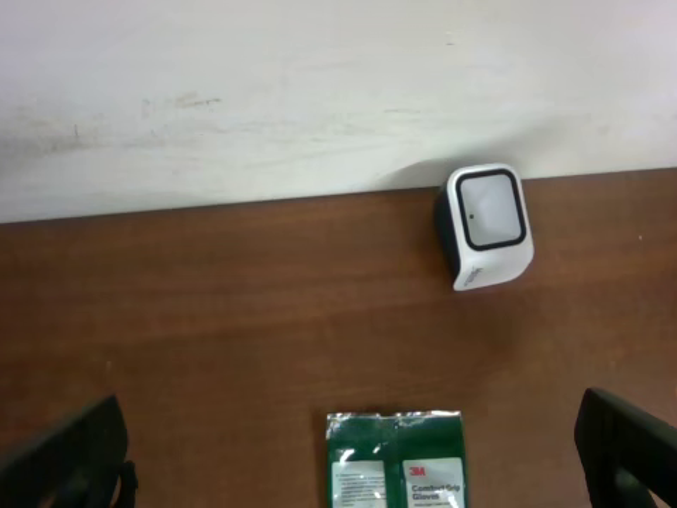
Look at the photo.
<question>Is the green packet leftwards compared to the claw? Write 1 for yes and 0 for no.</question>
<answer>0</answer>
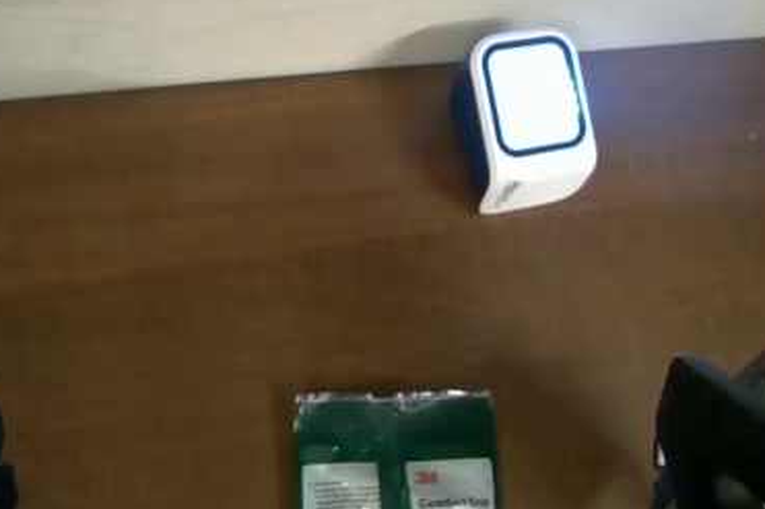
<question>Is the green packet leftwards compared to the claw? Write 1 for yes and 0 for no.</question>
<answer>0</answer>
